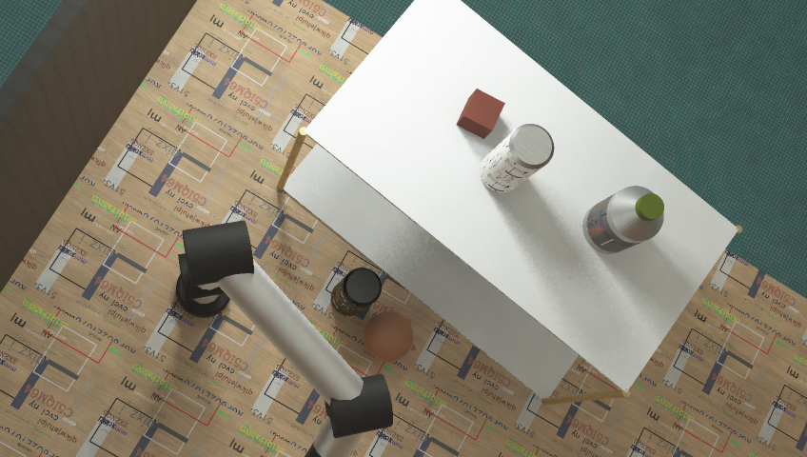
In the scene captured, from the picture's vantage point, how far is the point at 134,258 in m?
1.594

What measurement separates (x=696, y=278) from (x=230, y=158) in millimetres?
686

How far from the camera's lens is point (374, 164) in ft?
4.468

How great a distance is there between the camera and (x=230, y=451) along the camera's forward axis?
1.571 metres

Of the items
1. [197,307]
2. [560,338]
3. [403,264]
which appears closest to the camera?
[560,338]

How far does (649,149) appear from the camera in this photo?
2546 mm

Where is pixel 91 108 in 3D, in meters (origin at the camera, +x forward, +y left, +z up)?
(1.441, 0.401, 0.155)

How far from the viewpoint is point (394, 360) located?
1598 mm

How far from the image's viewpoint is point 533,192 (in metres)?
1.396

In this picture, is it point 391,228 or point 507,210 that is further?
point 391,228

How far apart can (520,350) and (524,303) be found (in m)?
0.323

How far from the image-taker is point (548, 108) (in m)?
1.421

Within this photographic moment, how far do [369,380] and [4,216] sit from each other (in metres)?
0.485

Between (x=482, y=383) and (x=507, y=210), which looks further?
(x=482, y=383)

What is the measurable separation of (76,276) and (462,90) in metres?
0.609

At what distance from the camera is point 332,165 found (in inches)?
65.79

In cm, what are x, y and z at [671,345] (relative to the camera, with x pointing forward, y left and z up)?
(173.1, -41.4, -18.0)
